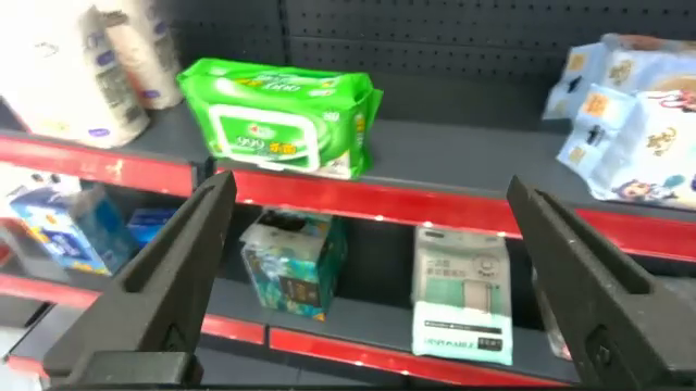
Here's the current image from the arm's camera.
What is the length of the green wipes pack at 281,115 at its widest or tallest, whichever is longer?
A: 21 cm
B: 12 cm
A: 21 cm
Looking at the picture, what's the actual width of the green wipes pack at 281,115?
A: 12 cm
B: 6 cm
A: 12 cm
Depth to the green wipes pack at 281,115, please.
A: 37 cm
B: 70 cm
C: 20 cm
A: 37 cm
